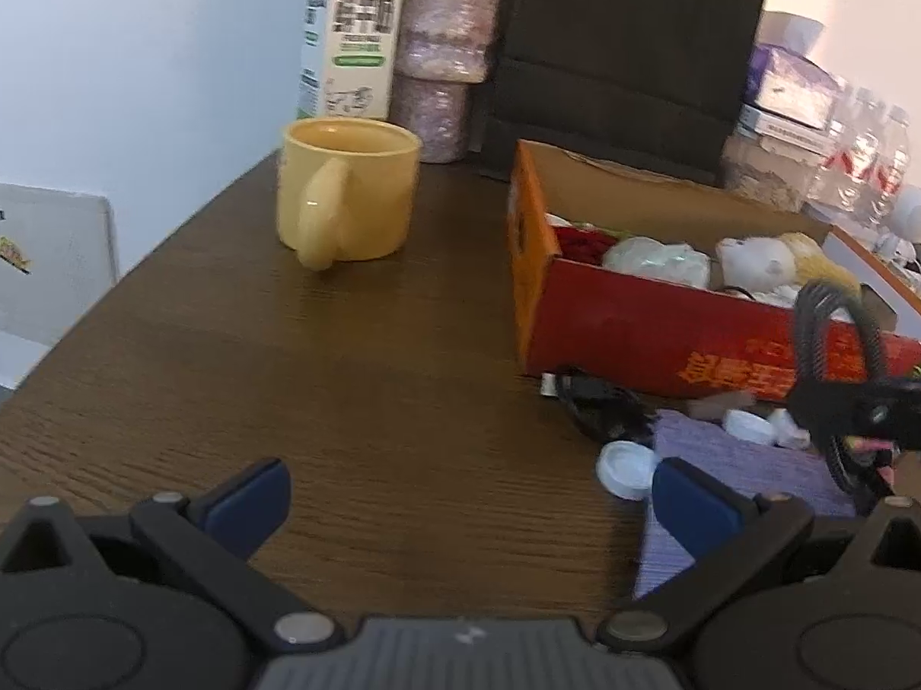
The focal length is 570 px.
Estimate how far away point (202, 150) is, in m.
0.707
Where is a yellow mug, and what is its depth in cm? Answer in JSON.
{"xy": [349, 187], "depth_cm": 34.2}
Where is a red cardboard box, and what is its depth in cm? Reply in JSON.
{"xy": [635, 326], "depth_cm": 28.1}
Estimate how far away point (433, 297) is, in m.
0.358
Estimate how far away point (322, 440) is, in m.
0.240
